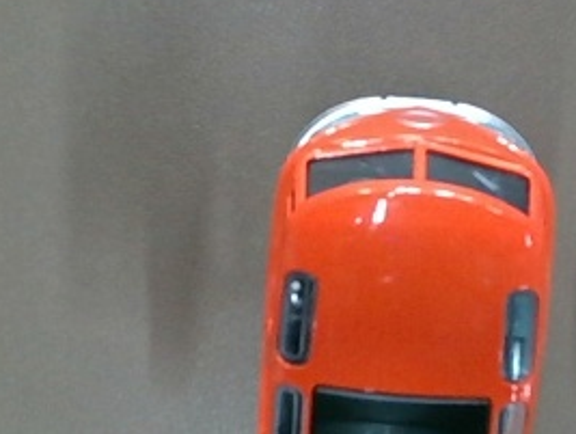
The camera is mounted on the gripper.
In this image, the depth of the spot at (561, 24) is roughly 15.8 cm.
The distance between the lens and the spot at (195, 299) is 17.4 cm.
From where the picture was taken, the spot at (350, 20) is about 16.2 cm away.
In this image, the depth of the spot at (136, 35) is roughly 16.8 cm.
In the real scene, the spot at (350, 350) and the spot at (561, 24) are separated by 8.1 cm, point to point.
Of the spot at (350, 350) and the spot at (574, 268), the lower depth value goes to the spot at (350, 350).
